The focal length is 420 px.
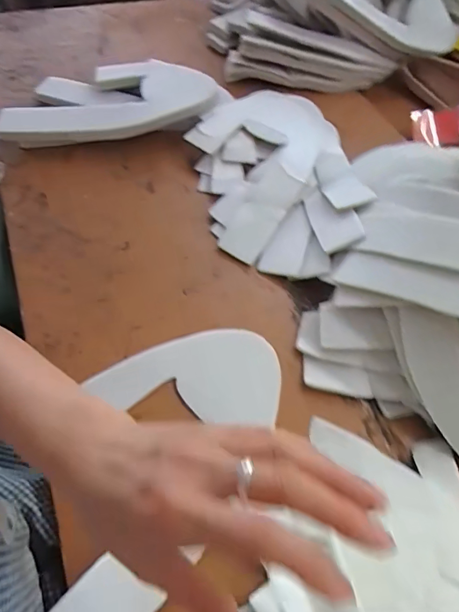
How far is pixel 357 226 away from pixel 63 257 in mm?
383

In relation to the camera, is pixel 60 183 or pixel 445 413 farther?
pixel 60 183

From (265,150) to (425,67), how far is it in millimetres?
415

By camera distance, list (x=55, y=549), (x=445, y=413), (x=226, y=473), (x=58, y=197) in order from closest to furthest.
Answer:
(x=226, y=473), (x=55, y=549), (x=445, y=413), (x=58, y=197)

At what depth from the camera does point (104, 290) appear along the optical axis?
0.523 m

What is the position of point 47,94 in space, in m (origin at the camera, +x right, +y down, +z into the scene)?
(-0.313, -0.364, 0.691)

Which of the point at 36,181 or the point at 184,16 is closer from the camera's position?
the point at 36,181

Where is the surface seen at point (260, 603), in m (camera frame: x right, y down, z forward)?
(0.025, 0.247, 0.377)

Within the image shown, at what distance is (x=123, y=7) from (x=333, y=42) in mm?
452

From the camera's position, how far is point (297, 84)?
31.68 inches

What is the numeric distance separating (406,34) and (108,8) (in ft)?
2.023

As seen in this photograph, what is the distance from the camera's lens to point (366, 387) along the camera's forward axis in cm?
48.9

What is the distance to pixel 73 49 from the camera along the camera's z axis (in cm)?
79.3

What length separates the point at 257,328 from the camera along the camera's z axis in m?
0.524

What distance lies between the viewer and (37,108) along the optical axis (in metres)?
0.626

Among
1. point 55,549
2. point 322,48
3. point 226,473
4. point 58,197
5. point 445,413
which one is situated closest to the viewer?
point 226,473

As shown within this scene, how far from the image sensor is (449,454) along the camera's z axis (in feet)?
1.531

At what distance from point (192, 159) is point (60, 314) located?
32.2 centimetres

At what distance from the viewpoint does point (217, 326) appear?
0.521m

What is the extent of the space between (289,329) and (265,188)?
0.732 feet

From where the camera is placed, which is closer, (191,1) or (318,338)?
(318,338)

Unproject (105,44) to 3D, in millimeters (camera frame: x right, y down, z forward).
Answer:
(-262, -554, 848)

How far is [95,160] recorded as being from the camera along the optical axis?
642 millimetres
